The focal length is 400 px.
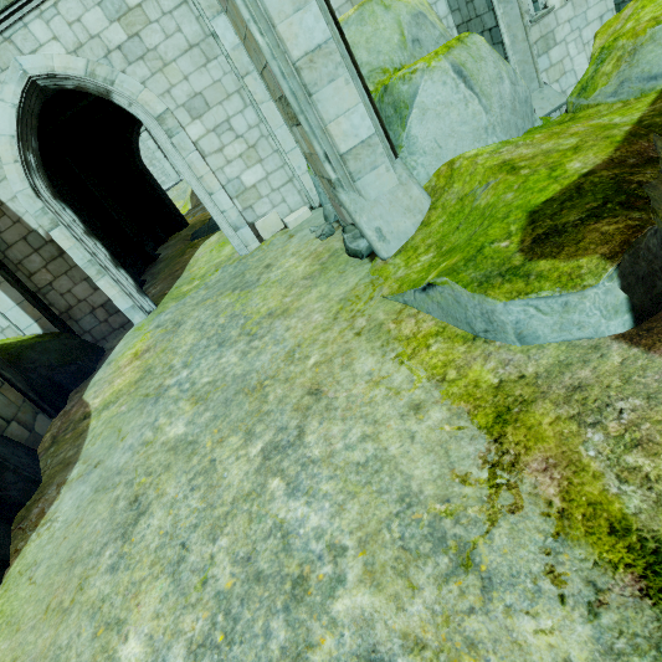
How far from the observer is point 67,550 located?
3742 mm

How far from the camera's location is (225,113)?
25.3 ft

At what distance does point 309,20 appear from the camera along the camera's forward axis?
397 centimetres

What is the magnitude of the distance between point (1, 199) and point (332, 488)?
28.7 feet

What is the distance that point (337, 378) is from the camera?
3708 mm

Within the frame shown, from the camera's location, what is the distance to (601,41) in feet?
19.2

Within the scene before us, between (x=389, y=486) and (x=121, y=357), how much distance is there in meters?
6.79

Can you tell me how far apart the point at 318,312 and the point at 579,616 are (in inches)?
143

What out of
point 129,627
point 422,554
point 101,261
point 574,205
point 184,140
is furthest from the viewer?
point 101,261

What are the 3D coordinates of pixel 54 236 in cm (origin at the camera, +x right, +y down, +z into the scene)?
(-574, -196, 777)

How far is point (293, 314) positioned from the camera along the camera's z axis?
518cm

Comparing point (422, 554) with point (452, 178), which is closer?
point (422, 554)

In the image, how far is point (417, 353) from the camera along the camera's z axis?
11.2 feet

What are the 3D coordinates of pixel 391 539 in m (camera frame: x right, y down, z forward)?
(0.33, 1.18, 2.34)

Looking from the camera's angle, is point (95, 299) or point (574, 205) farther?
point (95, 299)

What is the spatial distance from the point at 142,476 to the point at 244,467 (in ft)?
4.68

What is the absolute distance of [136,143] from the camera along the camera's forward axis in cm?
1661

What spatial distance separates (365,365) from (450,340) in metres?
0.76

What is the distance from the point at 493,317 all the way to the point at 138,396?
16.3 ft

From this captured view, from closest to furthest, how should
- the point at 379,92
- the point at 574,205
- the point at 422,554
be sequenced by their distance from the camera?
the point at 422,554 → the point at 574,205 → the point at 379,92

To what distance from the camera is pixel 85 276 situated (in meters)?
8.32

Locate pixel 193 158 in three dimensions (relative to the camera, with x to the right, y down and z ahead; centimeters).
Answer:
(-285, -356, 783)

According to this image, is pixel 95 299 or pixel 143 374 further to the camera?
pixel 95 299
